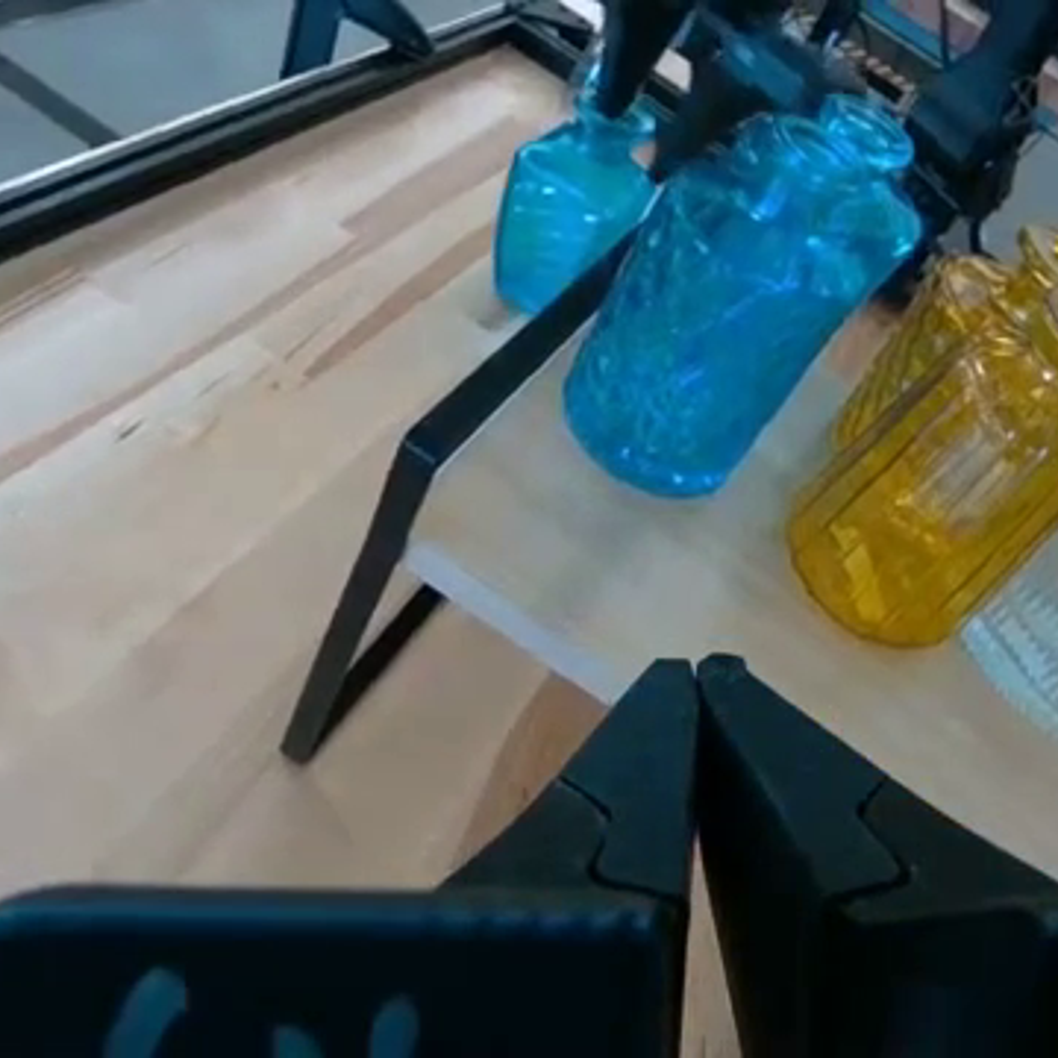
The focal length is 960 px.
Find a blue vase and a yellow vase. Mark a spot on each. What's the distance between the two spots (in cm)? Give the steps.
Blue vase: pixel (780, 224), depth ≈ 25.6 cm
Yellow vase: pixel (933, 504), depth ≈ 26.9 cm
Offset in the image plane ≈ 8.7 cm
Depth offset = 26.9 - 25.6 = 1.3 cm
Straight-line distance = √(offset in the image plane² + depth offset²) = √(8.7² + 1.3²) = 8.8 cm
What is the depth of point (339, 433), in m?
0.46
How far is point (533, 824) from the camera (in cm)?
6.6
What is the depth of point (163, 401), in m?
0.43
